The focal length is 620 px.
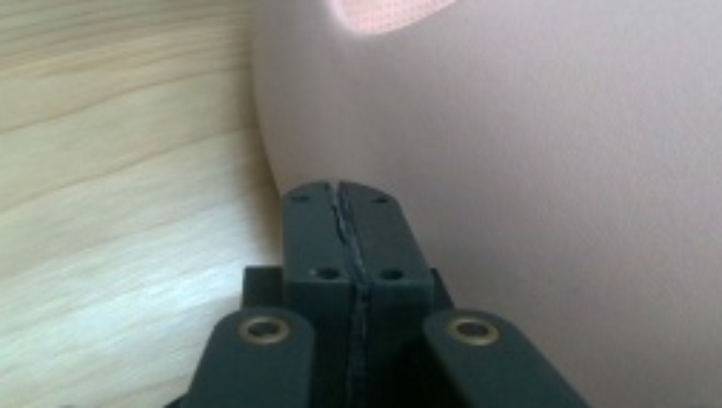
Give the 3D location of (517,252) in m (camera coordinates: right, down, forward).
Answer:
(0.025, 0.008, 0.103)

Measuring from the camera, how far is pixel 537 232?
102 mm

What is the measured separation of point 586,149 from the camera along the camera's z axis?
4.11 inches

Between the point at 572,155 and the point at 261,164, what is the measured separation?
6.3 centimetres

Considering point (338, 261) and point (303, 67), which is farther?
point (303, 67)

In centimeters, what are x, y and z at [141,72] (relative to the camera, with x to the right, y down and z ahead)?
(-4.8, -2.9, 13.3)

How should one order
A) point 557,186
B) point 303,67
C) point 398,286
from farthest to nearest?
point 303,67 > point 557,186 > point 398,286

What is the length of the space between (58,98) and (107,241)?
33mm

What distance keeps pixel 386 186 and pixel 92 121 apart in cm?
6.3

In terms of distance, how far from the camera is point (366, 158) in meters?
0.116

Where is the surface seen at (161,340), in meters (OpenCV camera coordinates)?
(-0.038, 0.026, 0.112)

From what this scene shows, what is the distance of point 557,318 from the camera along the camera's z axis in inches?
3.96

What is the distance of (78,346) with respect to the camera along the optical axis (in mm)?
107

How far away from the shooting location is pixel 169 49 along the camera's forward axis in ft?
0.452

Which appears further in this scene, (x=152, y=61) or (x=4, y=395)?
(x=152, y=61)

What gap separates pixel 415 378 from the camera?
0.265 feet

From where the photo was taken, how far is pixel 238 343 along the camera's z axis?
0.235ft

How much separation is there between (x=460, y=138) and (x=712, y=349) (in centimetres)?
5.0

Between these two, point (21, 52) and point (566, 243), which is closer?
point (566, 243)

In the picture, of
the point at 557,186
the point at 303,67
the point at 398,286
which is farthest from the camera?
the point at 303,67

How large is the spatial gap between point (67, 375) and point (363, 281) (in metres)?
0.061

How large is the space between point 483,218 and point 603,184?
1.9cm

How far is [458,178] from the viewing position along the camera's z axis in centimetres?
10.7
